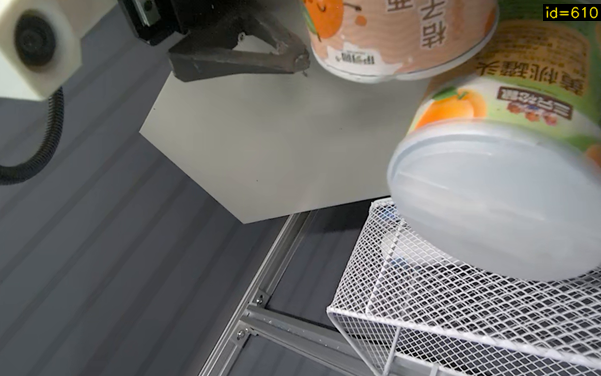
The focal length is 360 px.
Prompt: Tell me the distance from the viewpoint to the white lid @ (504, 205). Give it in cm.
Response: 11.9 cm, roughly.

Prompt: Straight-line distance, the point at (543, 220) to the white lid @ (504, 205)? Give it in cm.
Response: Somewhere around 1.2 cm.

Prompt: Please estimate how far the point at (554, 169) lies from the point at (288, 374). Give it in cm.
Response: Estimated: 48.6 cm.

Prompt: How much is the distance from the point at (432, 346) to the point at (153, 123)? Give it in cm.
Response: About 40.4 cm, straight-line.

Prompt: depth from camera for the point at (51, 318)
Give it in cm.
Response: Maybe 55.3 cm.

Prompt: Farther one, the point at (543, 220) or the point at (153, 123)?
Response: The point at (153, 123) is the more distant one.

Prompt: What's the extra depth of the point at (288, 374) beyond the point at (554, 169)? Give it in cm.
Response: 41.7 cm, approximately.

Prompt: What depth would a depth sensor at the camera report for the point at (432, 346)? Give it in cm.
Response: That's 32.9 cm.

